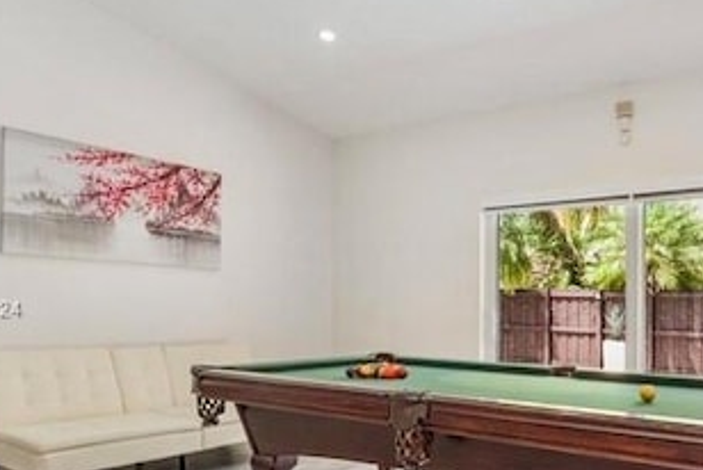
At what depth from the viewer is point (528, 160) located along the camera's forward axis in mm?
4859

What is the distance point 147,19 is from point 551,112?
292 centimetres

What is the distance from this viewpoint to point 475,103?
510cm

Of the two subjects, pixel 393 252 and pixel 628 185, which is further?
pixel 393 252

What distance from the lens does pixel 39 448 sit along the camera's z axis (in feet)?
11.3

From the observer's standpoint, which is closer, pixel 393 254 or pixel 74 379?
pixel 74 379

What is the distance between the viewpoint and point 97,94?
473cm

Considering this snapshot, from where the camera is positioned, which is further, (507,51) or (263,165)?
(263,165)

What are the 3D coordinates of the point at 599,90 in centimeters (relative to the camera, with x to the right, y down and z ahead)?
(178, -102, 450)

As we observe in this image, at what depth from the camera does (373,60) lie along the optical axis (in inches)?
190

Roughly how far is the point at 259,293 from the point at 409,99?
6.64 ft

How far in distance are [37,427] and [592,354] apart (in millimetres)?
3635

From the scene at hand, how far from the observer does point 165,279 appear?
16.3 feet

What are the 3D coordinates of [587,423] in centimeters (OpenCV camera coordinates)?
(67, 53, 168)

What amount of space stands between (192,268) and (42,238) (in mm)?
1048

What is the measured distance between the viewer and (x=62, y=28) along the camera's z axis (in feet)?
15.2

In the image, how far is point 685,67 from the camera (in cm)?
405

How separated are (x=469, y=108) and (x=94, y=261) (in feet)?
9.77

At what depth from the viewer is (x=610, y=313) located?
4417 millimetres

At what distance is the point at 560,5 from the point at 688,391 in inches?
95.4

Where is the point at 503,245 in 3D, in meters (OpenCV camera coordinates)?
(1.25, 0.09, 5.09)
